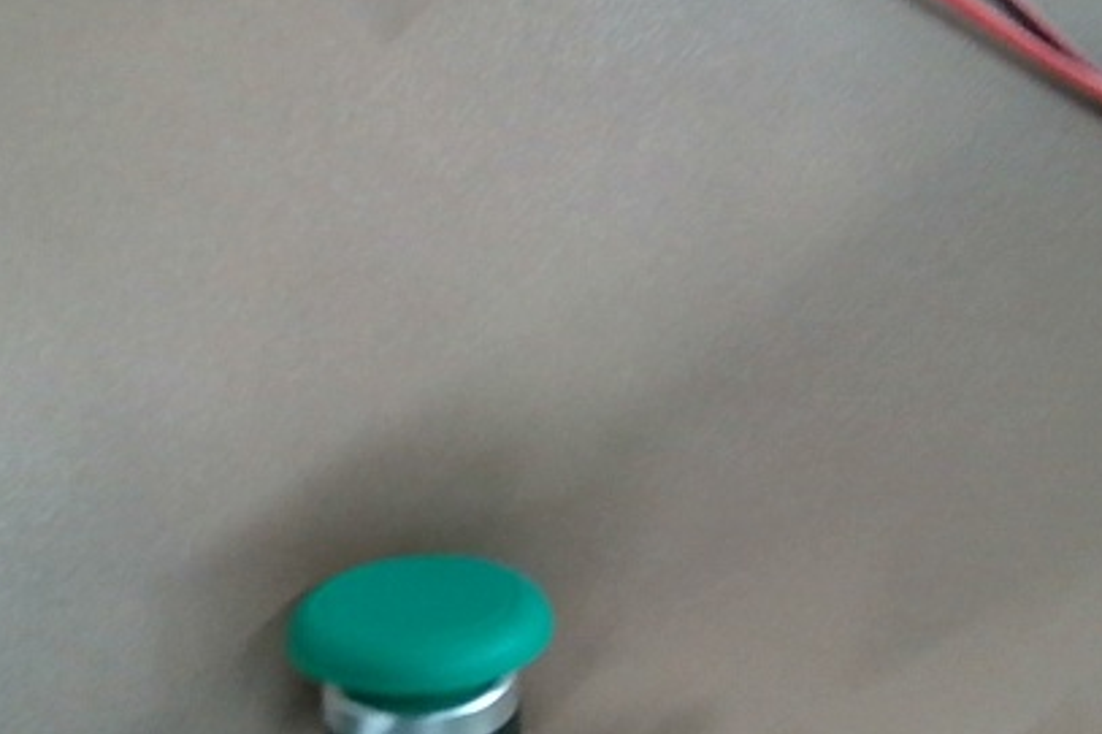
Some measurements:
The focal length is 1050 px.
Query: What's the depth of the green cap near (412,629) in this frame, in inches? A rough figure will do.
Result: That's 6 inches.
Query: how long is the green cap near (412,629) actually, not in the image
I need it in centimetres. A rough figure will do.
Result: Looks like 4 centimetres.
